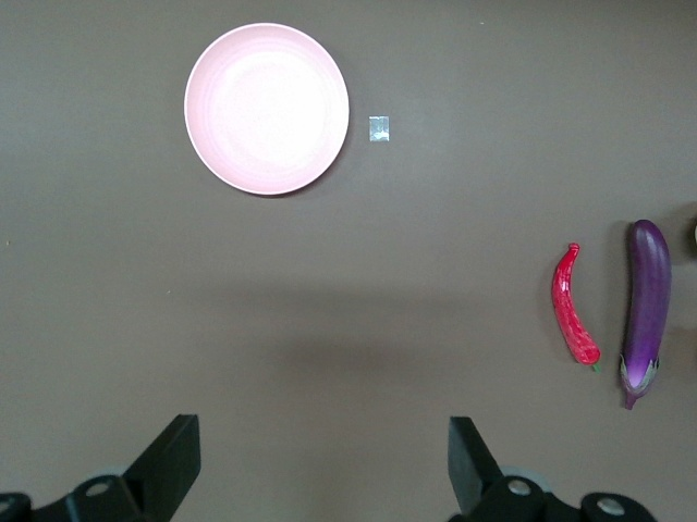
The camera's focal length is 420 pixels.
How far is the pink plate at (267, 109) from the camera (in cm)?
48.8
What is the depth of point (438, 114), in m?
0.52
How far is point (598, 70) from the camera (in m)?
0.51
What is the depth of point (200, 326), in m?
0.57
